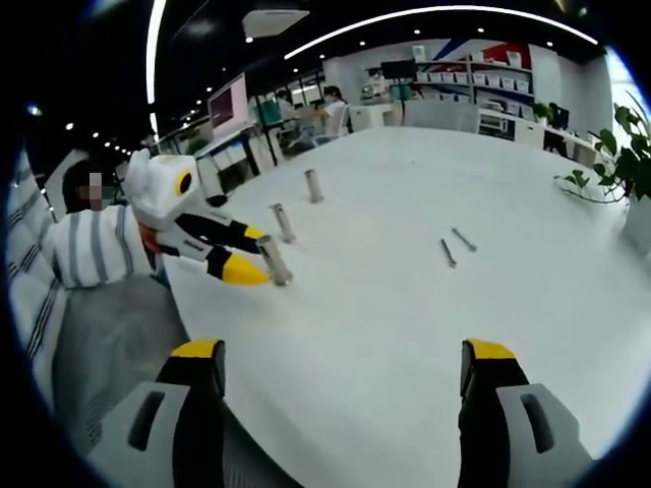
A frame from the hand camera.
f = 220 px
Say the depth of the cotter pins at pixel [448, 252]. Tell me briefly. The depth of the cotter pins at pixel [448, 252] is 23.9 centimetres.
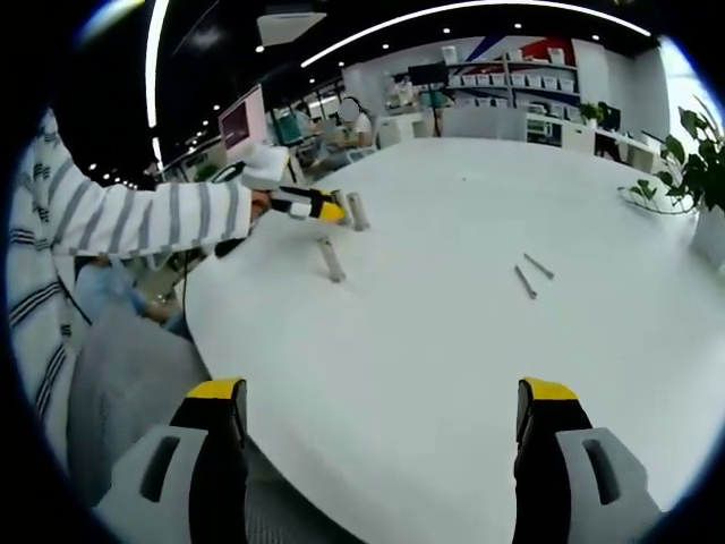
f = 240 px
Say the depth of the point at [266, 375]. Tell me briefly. The depth of the point at [266, 375] is 21.2 centimetres.
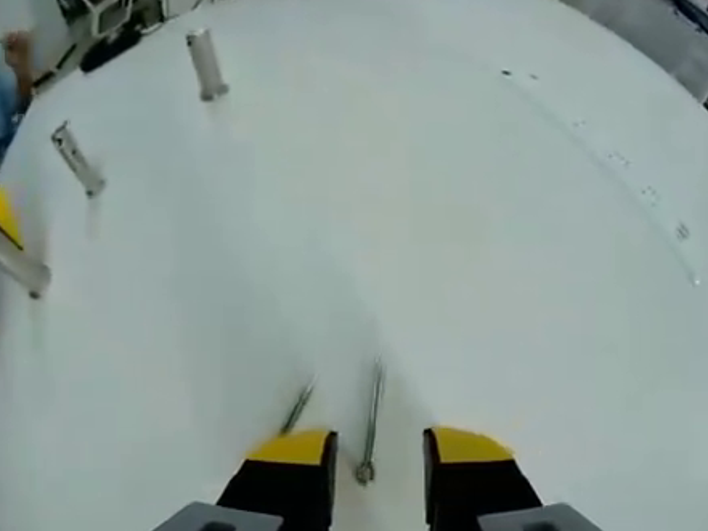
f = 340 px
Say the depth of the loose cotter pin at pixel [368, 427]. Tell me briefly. The depth of the loose cotter pin at pixel [368, 427] is 12.9 centimetres.
